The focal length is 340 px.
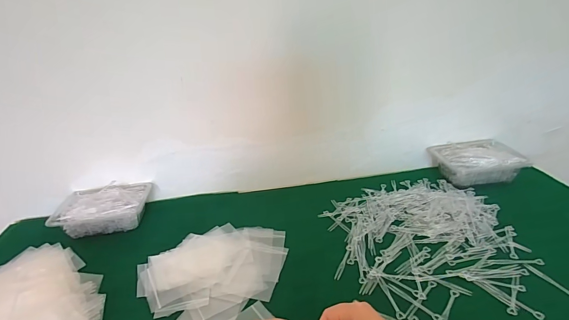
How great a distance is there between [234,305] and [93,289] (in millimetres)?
228

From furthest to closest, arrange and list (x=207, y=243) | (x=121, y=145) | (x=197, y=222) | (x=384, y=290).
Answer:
(x=121, y=145), (x=197, y=222), (x=207, y=243), (x=384, y=290)

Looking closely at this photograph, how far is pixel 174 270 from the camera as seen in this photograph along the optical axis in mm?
558

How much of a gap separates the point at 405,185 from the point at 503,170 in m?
0.198

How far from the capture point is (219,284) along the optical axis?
53.7 centimetres

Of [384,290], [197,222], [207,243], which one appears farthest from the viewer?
[197,222]

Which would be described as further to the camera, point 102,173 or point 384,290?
point 102,173

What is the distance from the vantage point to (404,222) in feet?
2.130

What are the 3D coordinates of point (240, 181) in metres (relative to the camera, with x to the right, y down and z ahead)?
(-0.103, 0.051, 0.799)

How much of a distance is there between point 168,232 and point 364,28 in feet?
1.906

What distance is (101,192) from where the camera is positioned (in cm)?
72.3

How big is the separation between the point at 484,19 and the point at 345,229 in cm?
54.1

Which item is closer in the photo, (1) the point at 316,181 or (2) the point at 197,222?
(2) the point at 197,222

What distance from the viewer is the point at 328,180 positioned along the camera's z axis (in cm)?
81.9

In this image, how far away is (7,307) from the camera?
442 millimetres

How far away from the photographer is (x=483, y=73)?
0.773m

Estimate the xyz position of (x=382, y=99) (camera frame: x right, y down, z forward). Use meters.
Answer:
(0.225, -0.138, 0.770)

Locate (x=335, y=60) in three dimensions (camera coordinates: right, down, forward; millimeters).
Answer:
(111, -219, 740)

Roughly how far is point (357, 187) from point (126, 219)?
1.632 ft

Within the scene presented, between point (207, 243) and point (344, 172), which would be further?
point (344, 172)

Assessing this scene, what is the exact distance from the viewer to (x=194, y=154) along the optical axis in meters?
0.787

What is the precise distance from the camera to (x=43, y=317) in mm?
445

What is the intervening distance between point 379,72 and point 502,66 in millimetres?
288
